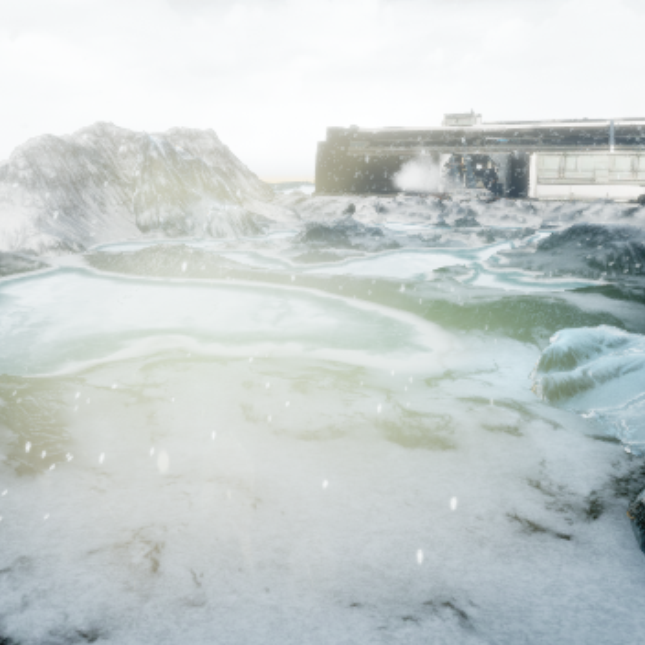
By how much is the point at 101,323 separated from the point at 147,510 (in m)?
9.54

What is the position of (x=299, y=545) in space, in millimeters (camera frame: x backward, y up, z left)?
(-6731, -2302, 298)

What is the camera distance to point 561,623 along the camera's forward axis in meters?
6.05

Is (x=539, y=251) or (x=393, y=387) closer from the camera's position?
(x=393, y=387)

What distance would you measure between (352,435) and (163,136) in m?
32.6

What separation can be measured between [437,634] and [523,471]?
3.05 meters

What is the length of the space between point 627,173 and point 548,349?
28082mm

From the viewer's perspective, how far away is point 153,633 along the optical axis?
5.39 m

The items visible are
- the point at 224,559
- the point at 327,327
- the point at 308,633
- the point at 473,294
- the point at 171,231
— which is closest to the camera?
the point at 308,633

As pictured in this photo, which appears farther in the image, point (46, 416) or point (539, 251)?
point (539, 251)

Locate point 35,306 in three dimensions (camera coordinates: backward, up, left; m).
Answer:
(-16.56, 0.46, 8.53)

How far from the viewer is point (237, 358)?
12.2m

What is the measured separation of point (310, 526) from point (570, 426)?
447 cm

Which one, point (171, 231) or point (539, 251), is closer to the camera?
point (539, 251)

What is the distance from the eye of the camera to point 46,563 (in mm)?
5946

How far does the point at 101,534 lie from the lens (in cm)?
647

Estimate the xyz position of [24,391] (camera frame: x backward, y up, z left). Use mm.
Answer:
(-9124, -1089, 4785)

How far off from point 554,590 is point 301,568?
7.88 feet

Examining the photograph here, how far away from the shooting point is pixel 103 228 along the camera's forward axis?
27.6 meters

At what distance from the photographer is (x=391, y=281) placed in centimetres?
1802

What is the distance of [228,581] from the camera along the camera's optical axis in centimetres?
605

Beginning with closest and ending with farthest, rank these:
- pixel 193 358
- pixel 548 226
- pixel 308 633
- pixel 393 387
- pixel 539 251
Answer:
pixel 308 633 < pixel 393 387 < pixel 193 358 < pixel 539 251 < pixel 548 226

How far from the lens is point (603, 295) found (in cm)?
1620
